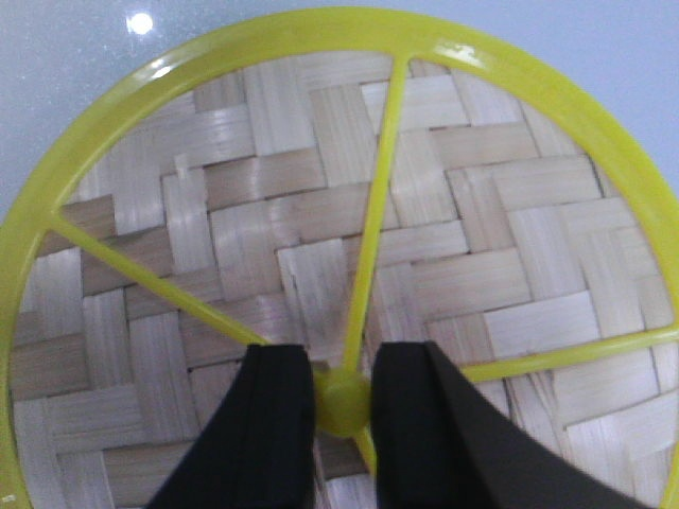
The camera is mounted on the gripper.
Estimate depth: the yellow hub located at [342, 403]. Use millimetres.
That's 125 mm.
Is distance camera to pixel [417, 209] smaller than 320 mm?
Yes
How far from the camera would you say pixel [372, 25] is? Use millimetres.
It's about 159 mm away.
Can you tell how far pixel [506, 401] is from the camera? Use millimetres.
Pixel [506, 401] sits about 137 mm away.
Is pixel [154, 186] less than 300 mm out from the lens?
Yes
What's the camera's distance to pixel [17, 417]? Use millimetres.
Around 148 mm.
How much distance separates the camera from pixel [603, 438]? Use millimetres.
144 mm, roughly.
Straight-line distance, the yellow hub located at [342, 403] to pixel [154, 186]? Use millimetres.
Estimated: 79 mm.
